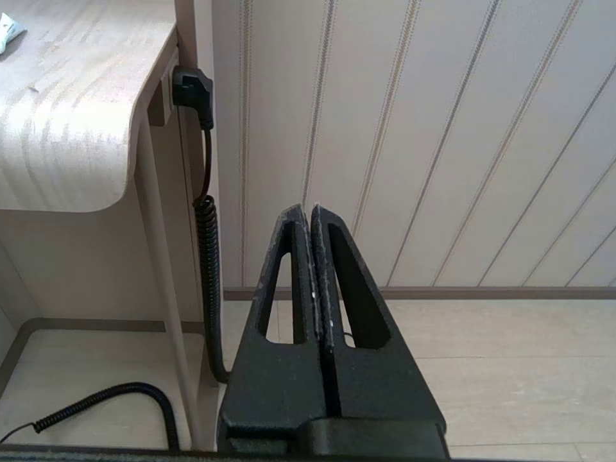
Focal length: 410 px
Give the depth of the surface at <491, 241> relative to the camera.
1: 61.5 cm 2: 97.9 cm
2
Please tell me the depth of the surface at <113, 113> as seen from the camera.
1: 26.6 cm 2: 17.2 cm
1
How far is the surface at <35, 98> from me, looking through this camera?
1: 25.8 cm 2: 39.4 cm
1
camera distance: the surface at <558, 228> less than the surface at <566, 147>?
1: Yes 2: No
2
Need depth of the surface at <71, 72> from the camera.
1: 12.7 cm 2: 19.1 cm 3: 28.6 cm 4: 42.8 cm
3
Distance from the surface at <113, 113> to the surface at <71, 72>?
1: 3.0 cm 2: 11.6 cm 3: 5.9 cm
3
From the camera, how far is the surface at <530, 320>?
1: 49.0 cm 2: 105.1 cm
2
